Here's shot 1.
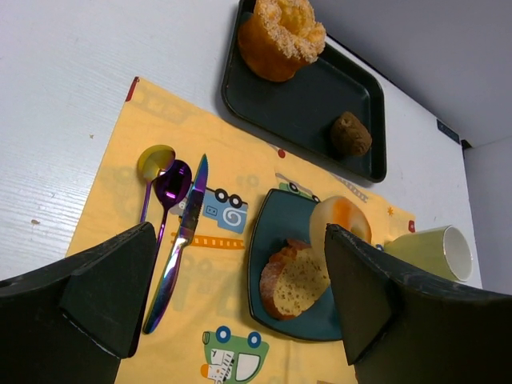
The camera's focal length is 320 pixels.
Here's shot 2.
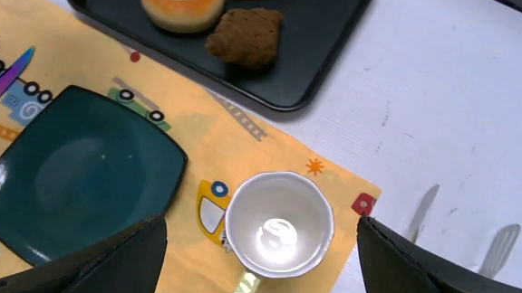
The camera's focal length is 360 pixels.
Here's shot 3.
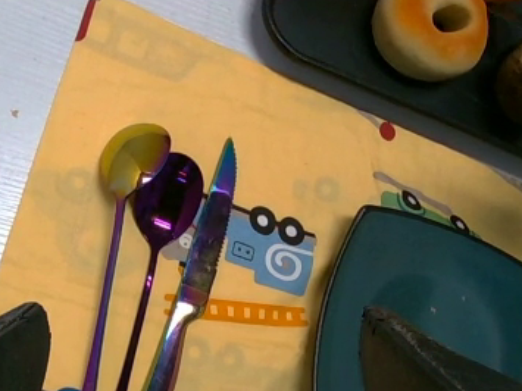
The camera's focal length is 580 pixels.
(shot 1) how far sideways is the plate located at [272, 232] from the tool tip My estimate is 3.4 centimeters to the right.
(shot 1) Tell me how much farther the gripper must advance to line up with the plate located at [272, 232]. About 14.1 centimeters along the axis.
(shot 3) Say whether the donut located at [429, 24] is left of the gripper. Nope
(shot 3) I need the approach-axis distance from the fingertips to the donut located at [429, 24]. Around 30.8 centimeters forward.
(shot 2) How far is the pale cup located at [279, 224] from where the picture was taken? It's about 28.1 centimeters away.
